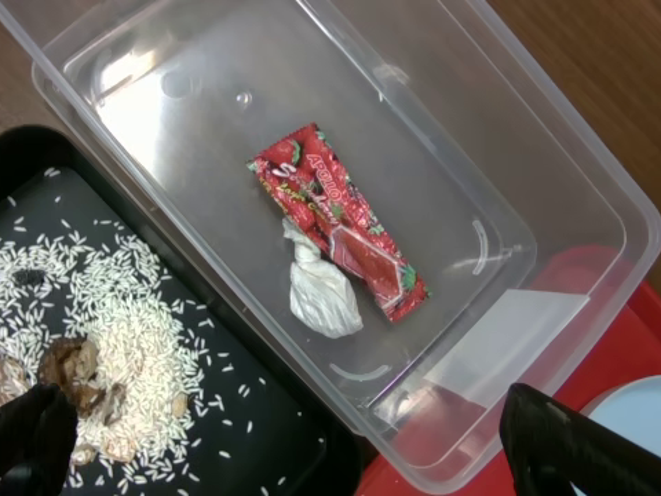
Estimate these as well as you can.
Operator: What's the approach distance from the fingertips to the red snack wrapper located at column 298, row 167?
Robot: Approximately 20.4 cm
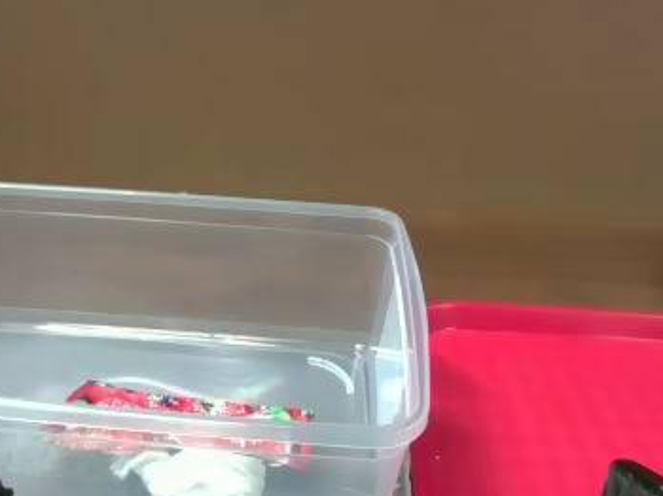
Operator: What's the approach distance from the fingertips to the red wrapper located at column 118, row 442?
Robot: Approximately 9.3 cm
